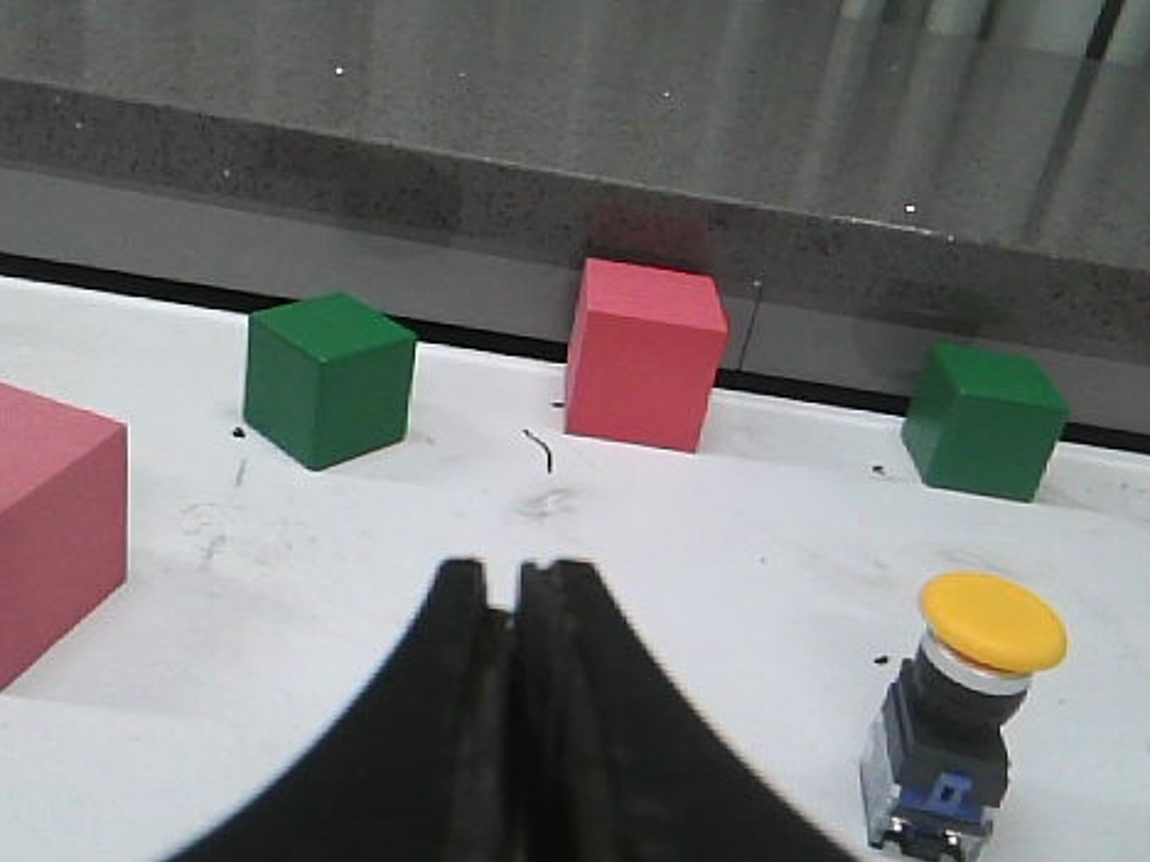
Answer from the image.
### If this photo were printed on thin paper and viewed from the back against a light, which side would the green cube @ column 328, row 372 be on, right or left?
right

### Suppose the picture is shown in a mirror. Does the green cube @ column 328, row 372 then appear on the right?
yes

